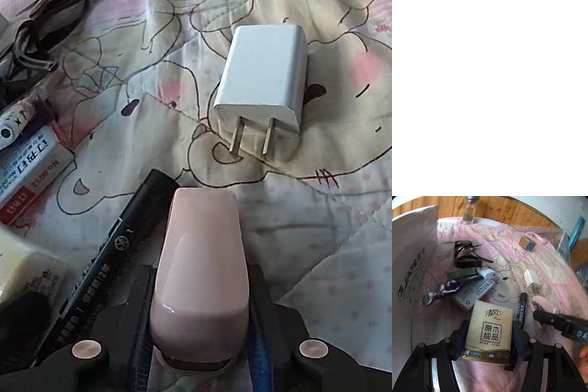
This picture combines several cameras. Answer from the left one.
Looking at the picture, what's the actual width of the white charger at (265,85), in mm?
About 32 millimeters
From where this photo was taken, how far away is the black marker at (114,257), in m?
About 0.139 meters
